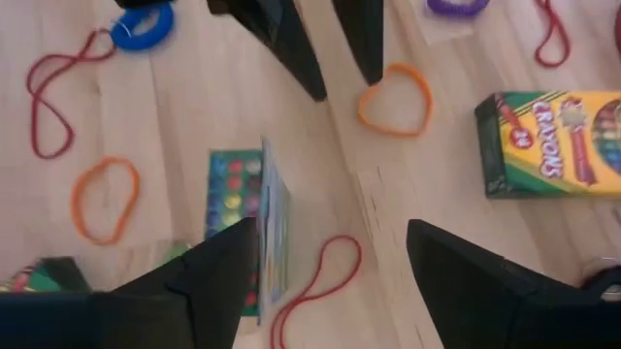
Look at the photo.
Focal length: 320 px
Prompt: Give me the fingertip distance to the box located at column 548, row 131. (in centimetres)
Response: That's about 18.9 centimeters.

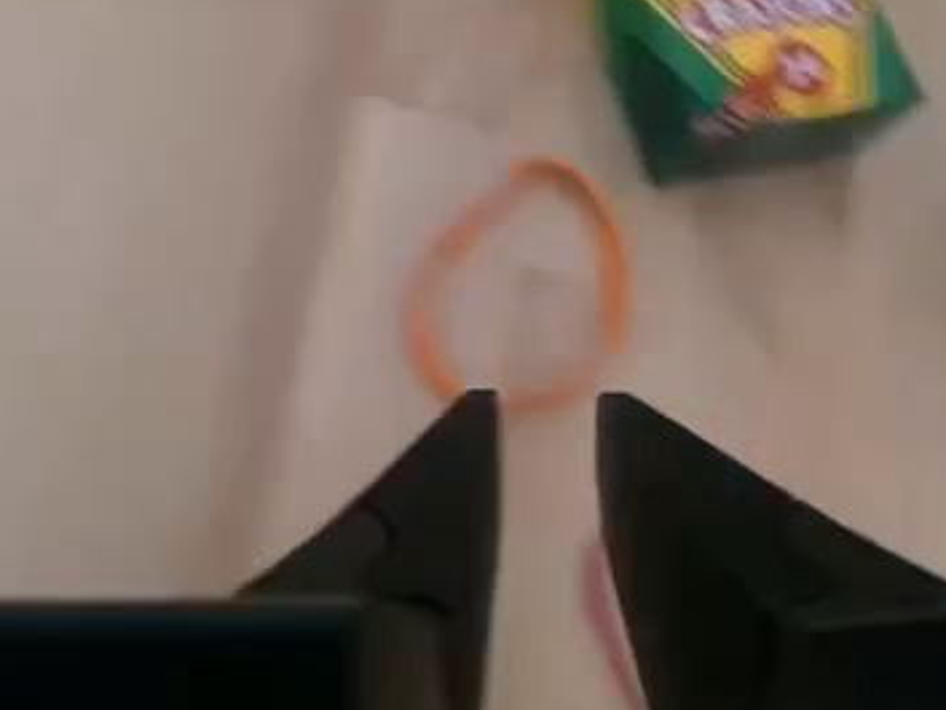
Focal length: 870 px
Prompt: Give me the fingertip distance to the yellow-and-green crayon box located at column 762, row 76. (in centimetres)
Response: That's about 13.7 centimeters.

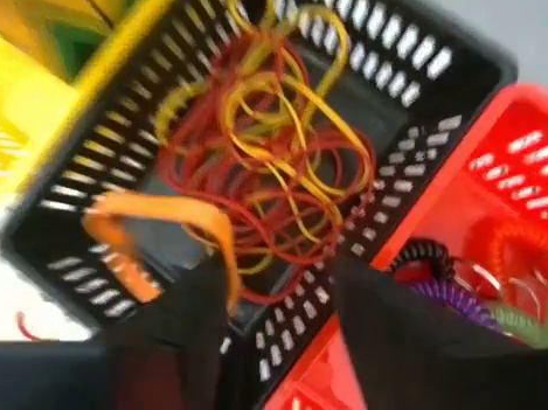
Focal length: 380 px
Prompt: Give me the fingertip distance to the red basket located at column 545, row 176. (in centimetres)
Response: That's about 10.5 centimeters.

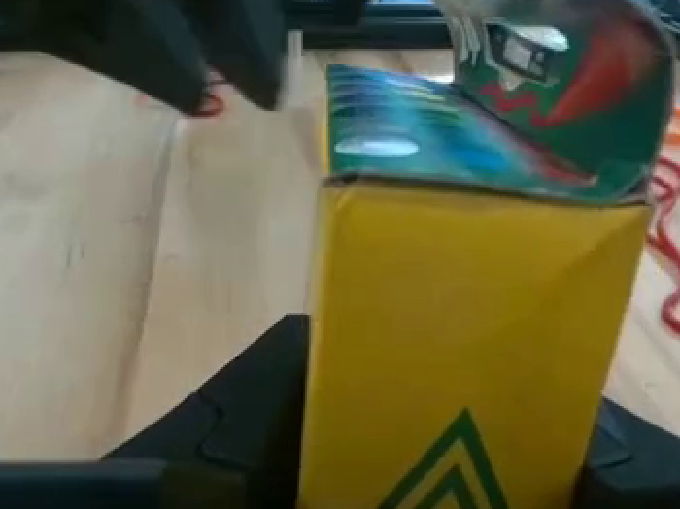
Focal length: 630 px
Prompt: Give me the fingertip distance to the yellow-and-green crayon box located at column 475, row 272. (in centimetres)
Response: That's about 6.0 centimeters.

